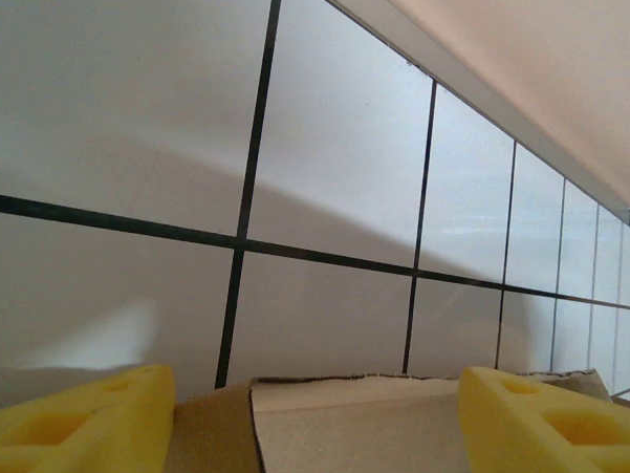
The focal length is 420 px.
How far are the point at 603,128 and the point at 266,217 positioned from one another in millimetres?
309

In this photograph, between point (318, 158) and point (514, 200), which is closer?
point (318, 158)

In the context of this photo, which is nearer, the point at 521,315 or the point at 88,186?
the point at 88,186

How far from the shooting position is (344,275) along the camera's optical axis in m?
0.169

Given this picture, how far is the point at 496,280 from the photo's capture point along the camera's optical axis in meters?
0.261

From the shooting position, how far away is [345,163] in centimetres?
16.8

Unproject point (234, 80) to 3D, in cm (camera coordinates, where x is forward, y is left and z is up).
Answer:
(13.3, 2.6, 5.0)

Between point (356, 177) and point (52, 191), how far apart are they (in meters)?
0.110

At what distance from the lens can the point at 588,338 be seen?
1.303ft

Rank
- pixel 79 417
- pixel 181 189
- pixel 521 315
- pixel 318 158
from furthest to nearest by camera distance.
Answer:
pixel 521 315 → pixel 318 158 → pixel 181 189 → pixel 79 417

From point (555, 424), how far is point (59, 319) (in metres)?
0.110

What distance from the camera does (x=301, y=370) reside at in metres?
0.155

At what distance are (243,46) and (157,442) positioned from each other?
0.116m

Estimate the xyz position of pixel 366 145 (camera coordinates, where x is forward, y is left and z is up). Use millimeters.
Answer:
(176, -22, 39)

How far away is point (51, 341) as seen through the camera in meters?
0.100

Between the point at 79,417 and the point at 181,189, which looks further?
the point at 181,189

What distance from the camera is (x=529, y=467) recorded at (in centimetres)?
6.7

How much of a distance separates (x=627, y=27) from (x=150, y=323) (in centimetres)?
26.1

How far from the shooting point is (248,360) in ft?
0.456

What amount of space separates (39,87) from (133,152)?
1.01 inches

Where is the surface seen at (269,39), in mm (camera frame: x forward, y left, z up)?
(142, 16, 68)

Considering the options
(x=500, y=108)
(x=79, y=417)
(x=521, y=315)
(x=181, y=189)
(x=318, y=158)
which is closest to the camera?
(x=79, y=417)

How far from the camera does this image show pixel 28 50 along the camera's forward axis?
0.314ft
